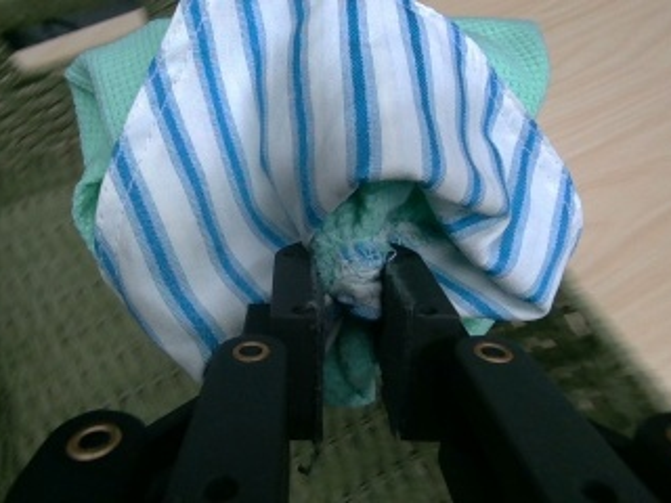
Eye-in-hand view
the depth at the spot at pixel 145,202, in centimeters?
9.0 centimetres

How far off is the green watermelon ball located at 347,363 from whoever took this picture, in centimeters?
I don't see a green watermelon ball.

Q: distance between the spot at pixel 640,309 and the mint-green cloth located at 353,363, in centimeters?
26.9 centimetres

